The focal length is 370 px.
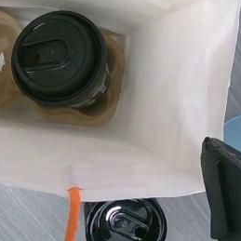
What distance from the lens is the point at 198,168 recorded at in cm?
21.3

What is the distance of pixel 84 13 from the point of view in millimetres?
349

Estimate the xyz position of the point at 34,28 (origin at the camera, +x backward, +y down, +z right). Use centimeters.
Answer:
(-32.1, -8.3, -7.7)

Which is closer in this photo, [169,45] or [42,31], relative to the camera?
[169,45]

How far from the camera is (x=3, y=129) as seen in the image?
11.79 inches

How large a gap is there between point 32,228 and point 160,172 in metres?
0.285

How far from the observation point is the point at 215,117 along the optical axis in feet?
0.677

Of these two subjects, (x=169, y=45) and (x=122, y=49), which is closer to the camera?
(x=169, y=45)

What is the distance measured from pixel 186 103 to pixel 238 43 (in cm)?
29.6

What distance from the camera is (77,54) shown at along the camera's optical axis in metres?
0.310

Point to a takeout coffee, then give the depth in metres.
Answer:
(59,57), 0.314 metres

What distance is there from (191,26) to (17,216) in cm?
32.7

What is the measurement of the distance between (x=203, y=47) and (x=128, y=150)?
0.348 ft

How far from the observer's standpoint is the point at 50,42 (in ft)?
1.040

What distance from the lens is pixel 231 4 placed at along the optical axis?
19.5 cm

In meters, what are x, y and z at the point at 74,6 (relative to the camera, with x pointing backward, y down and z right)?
(-0.334, -0.106, -0.044)

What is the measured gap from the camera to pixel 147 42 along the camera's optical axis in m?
0.324

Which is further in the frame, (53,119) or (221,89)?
(53,119)
